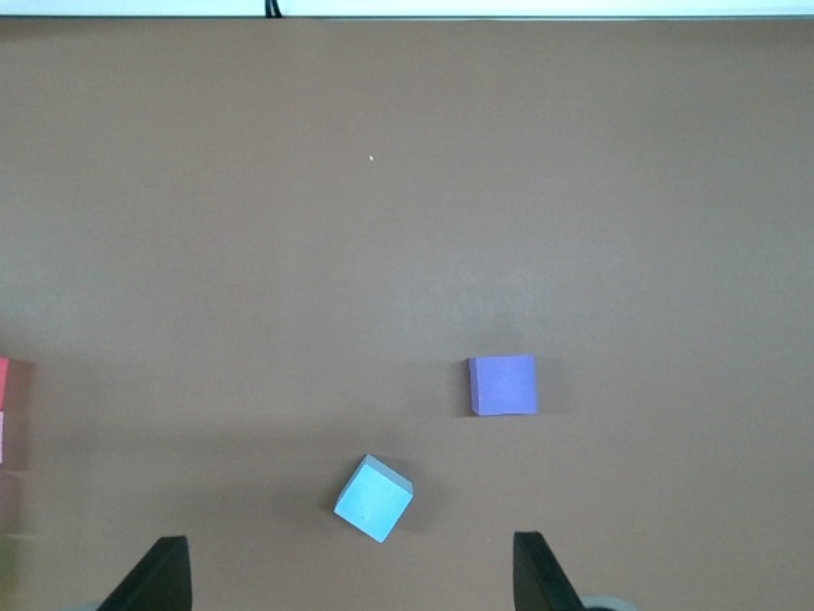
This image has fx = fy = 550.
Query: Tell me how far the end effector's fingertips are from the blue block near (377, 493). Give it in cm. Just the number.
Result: 40.8
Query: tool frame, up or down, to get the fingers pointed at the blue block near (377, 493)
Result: down
